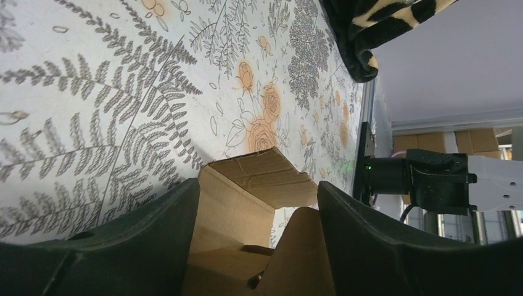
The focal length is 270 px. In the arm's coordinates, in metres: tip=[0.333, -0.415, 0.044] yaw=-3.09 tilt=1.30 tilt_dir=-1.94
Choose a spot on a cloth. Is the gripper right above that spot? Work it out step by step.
Cloth: at (369, 21)
Spot straight below the gripper: (216, 186)
Error right in the picture ≈ 0.212 m
Error up in the picture ≈ 0.226 m
Picture right, in the arm's axes = (cos(yaw), sin(yaw)) = (cos(-3.09), sin(-3.09)) = (-0.999, -0.052)
Picture up, in the arm's axes = (-sin(yaw), cos(yaw)) = (0.052, -0.999)
Move = error right · picture right + error up · picture up = 0.212 · (-0.999, -0.052) + 0.226 · (0.052, -0.999) = (-0.200, -0.237) m
Target = tip + move = (0.333, -0.415) + (-0.200, -0.237) = (0.133, -0.652) m
Length of the move = √((-0.200)² + (-0.237)²) = 0.310 m
Lined up (within 0.02 m)? 0.310 ≥ 0.02, so no
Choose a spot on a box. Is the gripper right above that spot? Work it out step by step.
Box: at (253, 184)
Spot straight below the gripper: (216, 186)
Error right in the picture ≈ 0.021 m
Error up in the picture ≈ 0.002 m
Picture right, in the arm's axes = (cos(yaw), sin(yaw)) = (cos(-3.09), sin(-3.09)) = (-0.999, -0.052)
Picture up, in the arm's axes = (-sin(yaw), cos(yaw)) = (0.052, -0.999)
Move = error right · picture right + error up · picture up = 0.021 · (-0.999, -0.052) + 0.002 · (0.052, -0.999) = (-0.021, -0.003) m
Target = tip + move = (0.333, -0.415) + (-0.021, -0.003) = (0.312, -0.418) m
Length of the move = √((-0.021)² + (-0.003)²) = 0.021 m
Lined up (within 0.02 m)? 0.021 ≥ 0.02, so no
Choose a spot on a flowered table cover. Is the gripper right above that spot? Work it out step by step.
Flowered table cover: at (155, 86)
Spot straight below the gripper: (216, 186)
Error right in the picture ≈ -0.049 m
Error up in the picture ≈ 0.049 m
Picture right, in the arm's axes = (cos(yaw), sin(yaw)) = (cos(-3.09), sin(-3.09)) = (-0.999, -0.052)
Picture up, in the arm's axes = (-sin(yaw), cos(yaw)) = (0.052, -0.999)
Move = error right · picture right + error up · picture up = -0.049 · (-0.999, -0.052) + 0.049 · (0.052, -0.999) = (0.051, -0.046) m
Target = tip + move = (0.333, -0.415) + (0.051, -0.046) = (0.384, -0.461) m
Length of the move = √(0.051² + (-0.046)²) = 0.069 m
Lined up (within 0.02 m)? 0.069 ≥ 0.02, so no
